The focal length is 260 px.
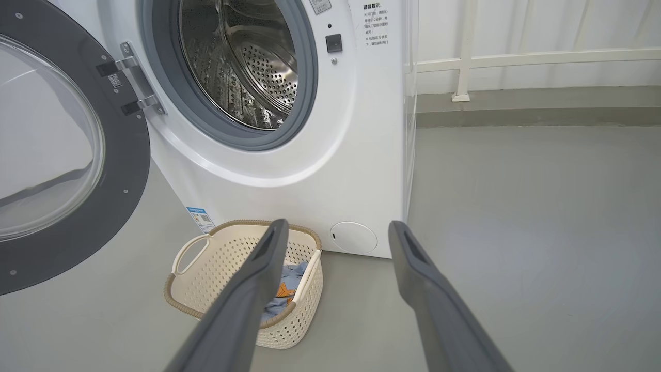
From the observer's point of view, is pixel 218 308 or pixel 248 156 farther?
pixel 248 156

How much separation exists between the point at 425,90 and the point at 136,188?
1.118m

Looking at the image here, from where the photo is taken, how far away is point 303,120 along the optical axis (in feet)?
1.423

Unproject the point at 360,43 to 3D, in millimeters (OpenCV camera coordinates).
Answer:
(40, -179, 319)

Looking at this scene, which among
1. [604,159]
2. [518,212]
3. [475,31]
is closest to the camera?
[518,212]

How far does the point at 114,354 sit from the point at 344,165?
2.023ft

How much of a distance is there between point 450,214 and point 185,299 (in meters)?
0.638

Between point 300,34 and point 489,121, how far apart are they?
924 millimetres

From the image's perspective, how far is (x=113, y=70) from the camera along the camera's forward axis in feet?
1.416

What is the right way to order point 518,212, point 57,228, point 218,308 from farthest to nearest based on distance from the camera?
point 518,212 > point 57,228 > point 218,308

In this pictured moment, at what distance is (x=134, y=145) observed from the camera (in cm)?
47.2

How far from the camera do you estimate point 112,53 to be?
1.450 ft

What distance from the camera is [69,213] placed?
0.405 m

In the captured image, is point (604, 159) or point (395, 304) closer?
point (395, 304)

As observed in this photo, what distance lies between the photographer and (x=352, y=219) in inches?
20.33

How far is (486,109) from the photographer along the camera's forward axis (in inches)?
38.24

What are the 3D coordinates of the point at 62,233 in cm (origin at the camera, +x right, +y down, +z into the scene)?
(-43.9, 8.0, 40.0)

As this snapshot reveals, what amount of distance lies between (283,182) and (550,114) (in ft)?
3.362

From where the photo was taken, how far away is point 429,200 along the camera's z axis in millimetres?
720

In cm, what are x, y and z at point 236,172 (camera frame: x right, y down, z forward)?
(-20.1, -2.7, 55.7)

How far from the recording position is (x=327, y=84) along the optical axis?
1.254 ft

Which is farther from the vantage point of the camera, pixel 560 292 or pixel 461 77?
pixel 461 77

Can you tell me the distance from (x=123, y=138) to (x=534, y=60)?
4.184ft
